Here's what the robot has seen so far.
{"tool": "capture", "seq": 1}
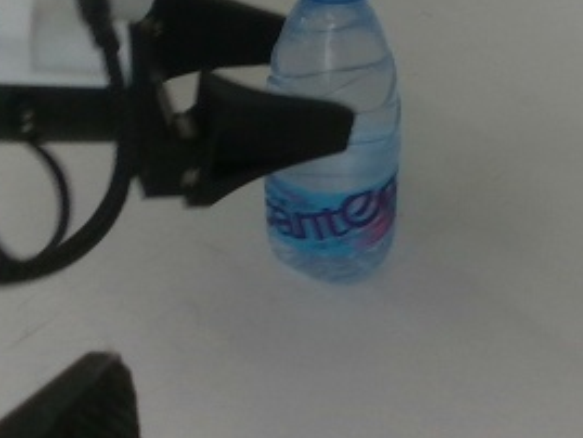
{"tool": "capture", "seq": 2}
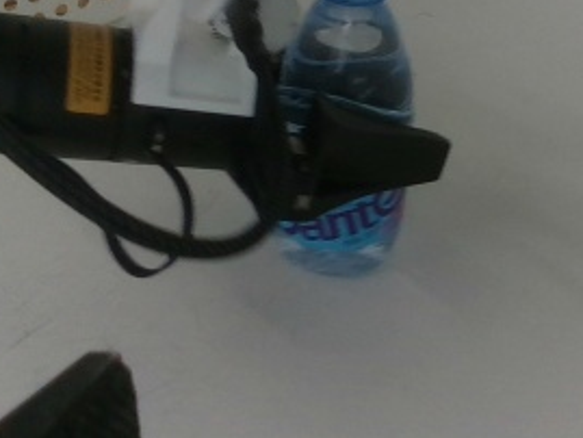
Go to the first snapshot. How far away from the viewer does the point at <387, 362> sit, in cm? 44.8 centimetres
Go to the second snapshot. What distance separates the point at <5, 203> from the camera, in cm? 53.2 centimetres
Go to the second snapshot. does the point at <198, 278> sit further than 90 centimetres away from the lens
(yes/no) No
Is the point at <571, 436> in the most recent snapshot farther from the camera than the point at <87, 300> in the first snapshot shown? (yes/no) No
